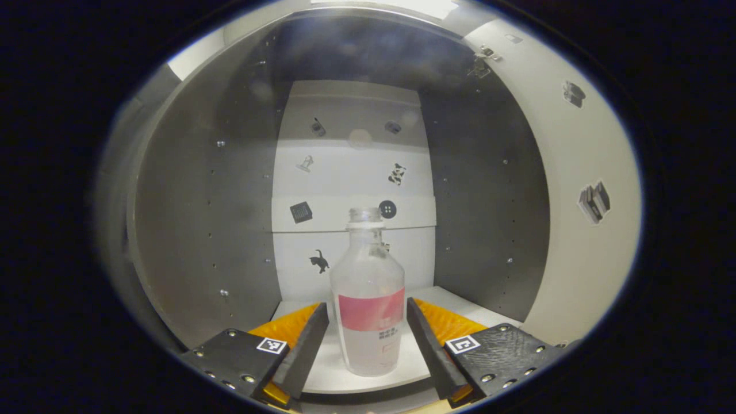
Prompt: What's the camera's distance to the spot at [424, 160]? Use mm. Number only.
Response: 410

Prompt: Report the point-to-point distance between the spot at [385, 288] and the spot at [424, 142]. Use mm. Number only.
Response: 416

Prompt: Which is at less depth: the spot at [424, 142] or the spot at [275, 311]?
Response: spot at [275, 311]

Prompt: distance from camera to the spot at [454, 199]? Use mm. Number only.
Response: 340

